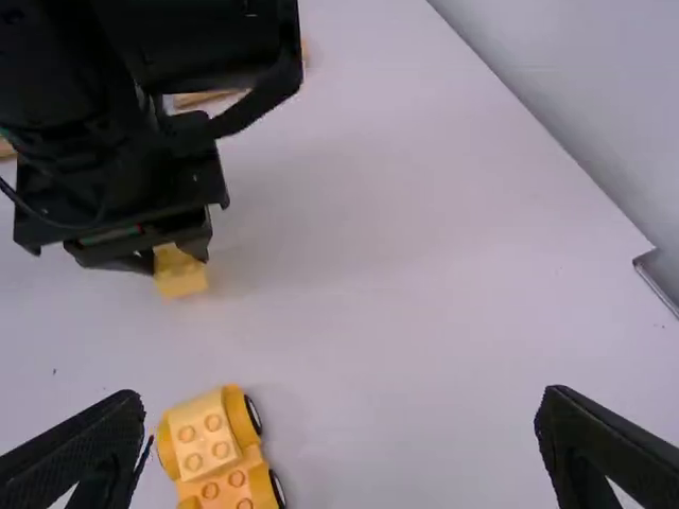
Distance from the claw tips to the yellow car @ (221, 454) is estimated at 17.1 centimeters.
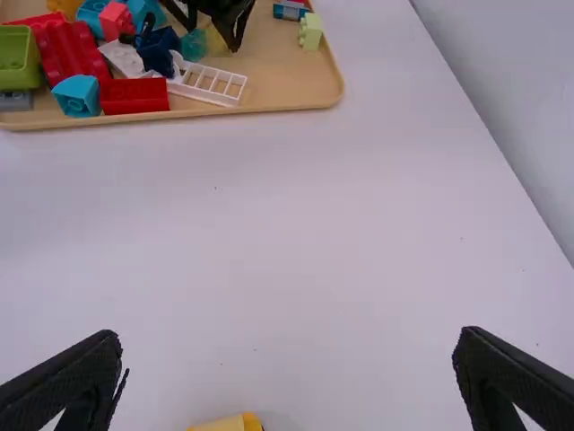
Distance from the claw tips to the red brick is estimated at 33.7 centimeters.
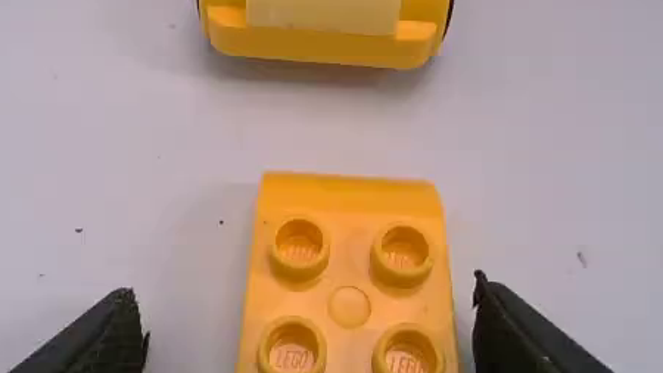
Distance from the claw tips to the yellow studded plastic block is estimated at 1.2 centimeters.
